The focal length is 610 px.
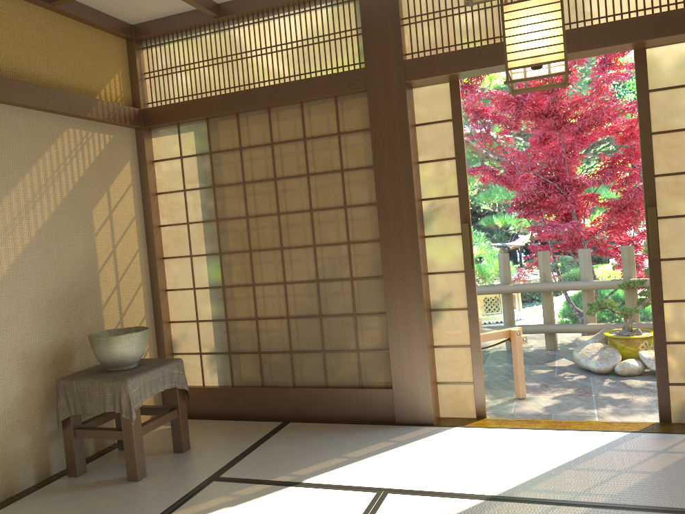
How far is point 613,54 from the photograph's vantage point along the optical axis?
7.14 metres

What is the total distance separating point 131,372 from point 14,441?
73cm

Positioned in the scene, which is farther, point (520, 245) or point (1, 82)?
point (520, 245)

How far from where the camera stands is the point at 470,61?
3758 mm

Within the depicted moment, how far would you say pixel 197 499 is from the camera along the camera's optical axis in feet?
10.3

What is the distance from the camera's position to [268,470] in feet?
11.3

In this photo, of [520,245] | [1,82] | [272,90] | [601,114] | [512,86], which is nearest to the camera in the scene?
[512,86]

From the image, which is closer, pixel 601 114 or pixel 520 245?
pixel 601 114

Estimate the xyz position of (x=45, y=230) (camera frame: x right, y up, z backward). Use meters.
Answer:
(-1.84, 0.16, -3.78)

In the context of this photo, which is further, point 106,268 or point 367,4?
point 106,268

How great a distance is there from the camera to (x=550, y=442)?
11.5ft

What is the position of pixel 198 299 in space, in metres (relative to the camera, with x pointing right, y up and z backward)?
(-1.10, -0.32, -4.66)

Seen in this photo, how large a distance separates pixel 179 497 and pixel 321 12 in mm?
3148

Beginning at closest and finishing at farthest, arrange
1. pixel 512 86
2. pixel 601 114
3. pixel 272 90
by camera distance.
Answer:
pixel 512 86 < pixel 272 90 < pixel 601 114

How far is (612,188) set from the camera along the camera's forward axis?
6.90 metres

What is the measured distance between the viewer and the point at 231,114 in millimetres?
4435

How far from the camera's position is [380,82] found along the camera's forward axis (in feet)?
13.0

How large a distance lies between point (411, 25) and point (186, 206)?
2085 millimetres

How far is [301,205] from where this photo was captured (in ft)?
14.1

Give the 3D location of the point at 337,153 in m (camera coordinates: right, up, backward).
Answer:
(-0.03, 0.71, -4.19)

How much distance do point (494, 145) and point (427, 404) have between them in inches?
263

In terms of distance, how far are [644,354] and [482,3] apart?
322cm

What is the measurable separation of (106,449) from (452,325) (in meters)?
2.47
